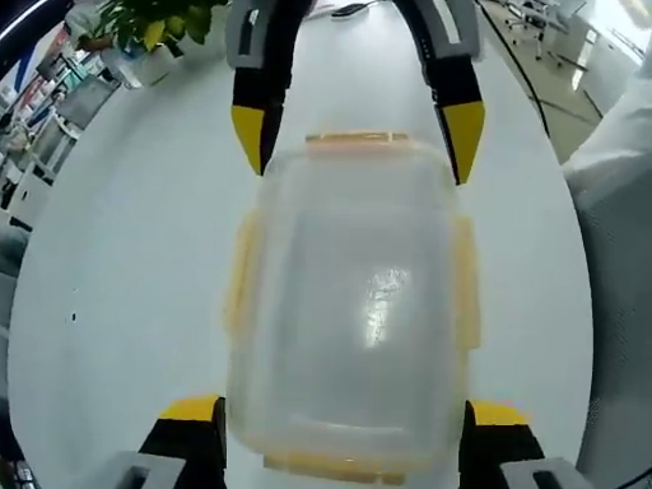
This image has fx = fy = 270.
1. Compare pixel 534,257 with pixel 143,218: which one is closer to the camera?
Pixel 534,257.
2. Who is nearer to the camera, pixel 550,231 or pixel 349,120?
Pixel 550,231.
3. Compute the depth of pixel 256,456 in camera coordinates.
150 millimeters.
4. How far is pixel 368,77 from me, looking through this camera?
305 millimeters.
5. Distance of pixel 543,279 from the lens?
162 millimeters.
6. Judging from the image, how far is pixel 349,120 from pixel 256,456?
323 millimeters.
7. Please give distance of pixel 368,77 from pixel 143,218.
337 millimeters.
